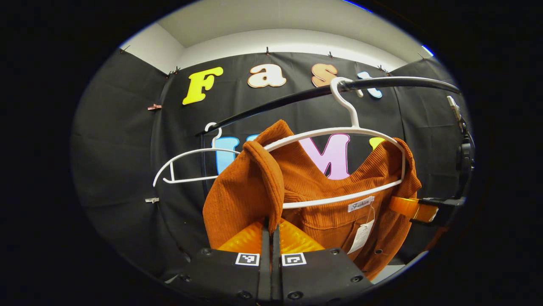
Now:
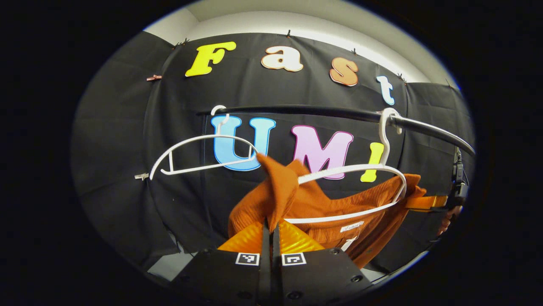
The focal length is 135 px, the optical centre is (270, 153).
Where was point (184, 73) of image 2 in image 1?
[181, 101]
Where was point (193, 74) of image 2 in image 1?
[189, 101]
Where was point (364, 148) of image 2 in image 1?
[363, 145]
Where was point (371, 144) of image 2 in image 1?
[370, 140]
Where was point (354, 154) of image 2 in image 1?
[354, 154]
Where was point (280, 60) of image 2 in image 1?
[264, 78]
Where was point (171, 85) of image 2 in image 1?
[171, 114]
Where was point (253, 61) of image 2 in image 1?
[240, 83]
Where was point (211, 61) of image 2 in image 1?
[203, 88]
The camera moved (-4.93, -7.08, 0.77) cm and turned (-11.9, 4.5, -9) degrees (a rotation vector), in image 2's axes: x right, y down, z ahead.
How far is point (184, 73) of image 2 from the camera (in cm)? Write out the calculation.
Match in image 1: (181, 101)
Lens distortion: too large to triangulate
Depth by eye ≈ 54.6 cm
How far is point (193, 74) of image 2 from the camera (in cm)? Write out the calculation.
Match in image 1: (189, 101)
Lens distortion: too large to triangulate
Depth by eye ≈ 55.1 cm
